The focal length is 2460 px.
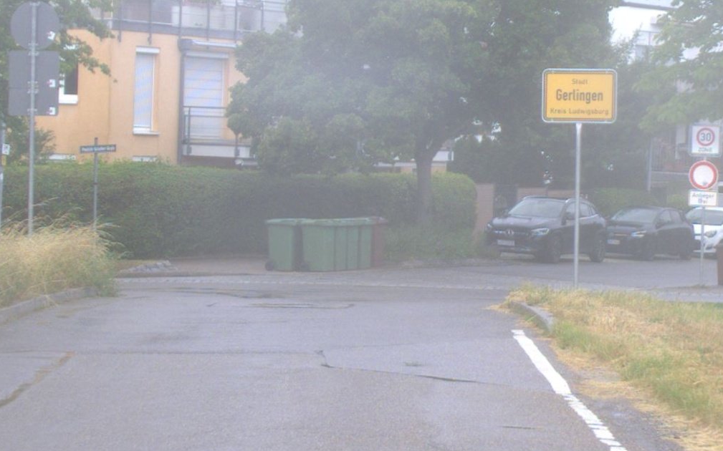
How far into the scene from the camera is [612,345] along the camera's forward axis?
19.4 metres

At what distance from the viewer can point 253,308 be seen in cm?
2574

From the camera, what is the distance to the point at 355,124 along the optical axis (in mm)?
51959

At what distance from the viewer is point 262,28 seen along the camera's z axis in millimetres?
65397

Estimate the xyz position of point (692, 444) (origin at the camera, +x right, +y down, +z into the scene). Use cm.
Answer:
(183, 121, 1357)

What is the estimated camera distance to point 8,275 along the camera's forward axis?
71.7ft

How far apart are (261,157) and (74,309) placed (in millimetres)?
37296

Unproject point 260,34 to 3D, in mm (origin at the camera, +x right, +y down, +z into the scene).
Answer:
(-2671, -5045, 64964)

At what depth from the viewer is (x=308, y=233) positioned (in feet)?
165

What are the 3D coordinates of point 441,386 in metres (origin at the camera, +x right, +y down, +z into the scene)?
(0.54, 1.07, 16.52)

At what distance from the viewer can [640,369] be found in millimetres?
17694

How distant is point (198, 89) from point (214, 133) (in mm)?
1184

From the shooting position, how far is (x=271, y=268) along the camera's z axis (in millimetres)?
50363

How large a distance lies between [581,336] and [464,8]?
31794 mm

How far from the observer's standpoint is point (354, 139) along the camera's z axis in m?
52.3

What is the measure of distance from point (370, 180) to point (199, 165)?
497 cm
